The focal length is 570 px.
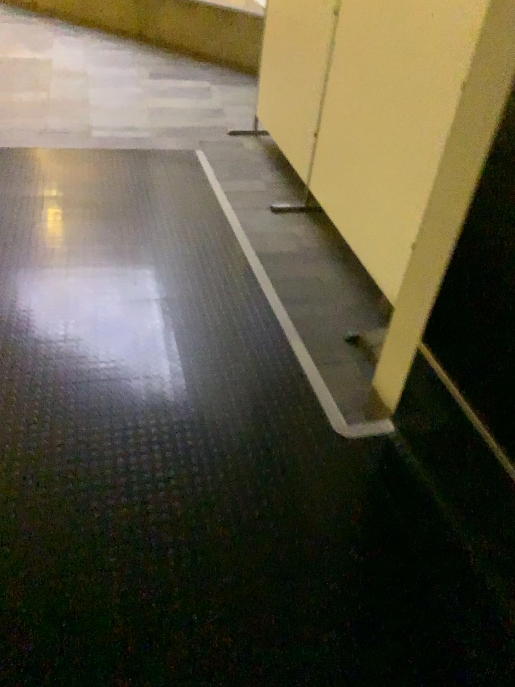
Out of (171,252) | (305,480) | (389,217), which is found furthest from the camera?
(171,252)

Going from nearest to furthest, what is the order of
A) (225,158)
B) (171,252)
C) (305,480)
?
(305,480), (171,252), (225,158)

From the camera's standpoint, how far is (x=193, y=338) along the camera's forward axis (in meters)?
2.16

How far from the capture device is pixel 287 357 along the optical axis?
2.11m

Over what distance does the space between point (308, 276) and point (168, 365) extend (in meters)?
1.11

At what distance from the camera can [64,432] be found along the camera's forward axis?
67.5 inches

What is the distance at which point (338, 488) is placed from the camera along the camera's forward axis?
5.38 ft

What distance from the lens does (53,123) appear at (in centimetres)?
400

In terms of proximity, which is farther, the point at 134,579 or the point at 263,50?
the point at 263,50

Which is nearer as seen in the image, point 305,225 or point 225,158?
point 305,225

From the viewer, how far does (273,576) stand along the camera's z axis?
1.40 m

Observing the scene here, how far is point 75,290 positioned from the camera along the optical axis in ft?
7.74

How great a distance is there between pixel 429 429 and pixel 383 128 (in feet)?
4.60

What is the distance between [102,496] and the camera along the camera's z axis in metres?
1.54

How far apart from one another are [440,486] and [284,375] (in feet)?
2.11

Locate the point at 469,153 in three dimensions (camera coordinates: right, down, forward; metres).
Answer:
(0.52, -0.45, 1.40)

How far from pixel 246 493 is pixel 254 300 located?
101 cm

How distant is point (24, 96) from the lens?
13.8ft

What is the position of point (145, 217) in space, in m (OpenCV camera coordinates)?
(-0.58, -0.62, 2.99)

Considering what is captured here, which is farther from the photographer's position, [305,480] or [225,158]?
[225,158]

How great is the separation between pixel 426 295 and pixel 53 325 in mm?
1350

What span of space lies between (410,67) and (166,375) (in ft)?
4.91

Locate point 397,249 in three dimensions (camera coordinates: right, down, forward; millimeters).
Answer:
(585, -360, 2387)
